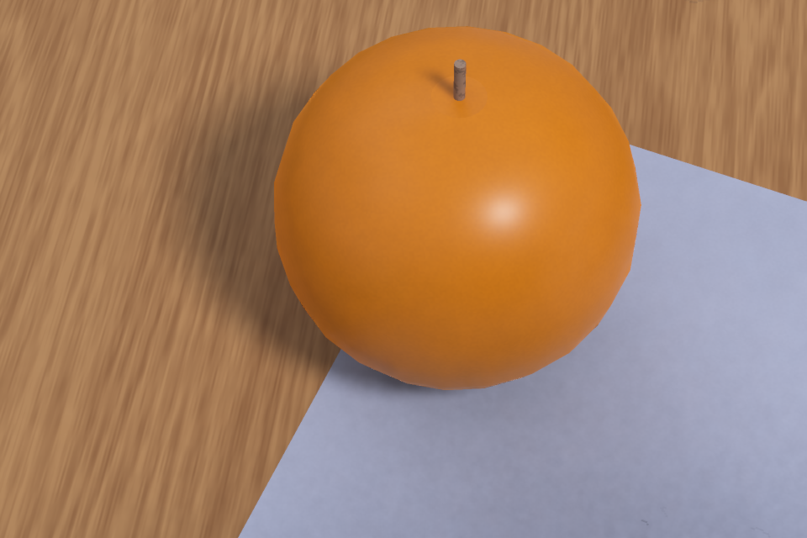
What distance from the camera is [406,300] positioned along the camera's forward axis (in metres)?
0.398

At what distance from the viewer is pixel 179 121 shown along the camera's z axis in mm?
499

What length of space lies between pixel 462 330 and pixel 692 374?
0.076 meters

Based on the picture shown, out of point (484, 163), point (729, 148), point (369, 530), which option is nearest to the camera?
point (484, 163)

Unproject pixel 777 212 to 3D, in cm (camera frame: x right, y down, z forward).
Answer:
(9.4, -1.4, 47.9)

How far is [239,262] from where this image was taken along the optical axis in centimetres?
47.2

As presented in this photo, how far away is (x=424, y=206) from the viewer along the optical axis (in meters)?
0.393

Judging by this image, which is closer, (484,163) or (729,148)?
(484,163)

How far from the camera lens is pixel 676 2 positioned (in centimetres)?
52.3

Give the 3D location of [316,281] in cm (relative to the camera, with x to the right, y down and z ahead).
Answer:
(-1.9, 0.3, 41.0)

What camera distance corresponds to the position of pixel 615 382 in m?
0.450

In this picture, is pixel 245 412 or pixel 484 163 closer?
pixel 484 163

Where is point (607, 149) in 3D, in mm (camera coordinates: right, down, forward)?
(44, -26, 409)

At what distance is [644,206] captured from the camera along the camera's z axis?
0.481m

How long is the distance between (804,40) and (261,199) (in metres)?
0.154

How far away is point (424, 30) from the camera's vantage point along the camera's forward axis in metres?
0.426

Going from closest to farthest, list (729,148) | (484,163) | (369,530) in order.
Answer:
(484,163), (369,530), (729,148)

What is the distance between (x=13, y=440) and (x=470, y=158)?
13.1cm

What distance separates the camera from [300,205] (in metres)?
0.410

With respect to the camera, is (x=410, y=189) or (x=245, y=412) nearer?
(x=410, y=189)

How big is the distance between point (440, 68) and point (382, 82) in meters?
0.013

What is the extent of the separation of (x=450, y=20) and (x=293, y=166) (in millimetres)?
120
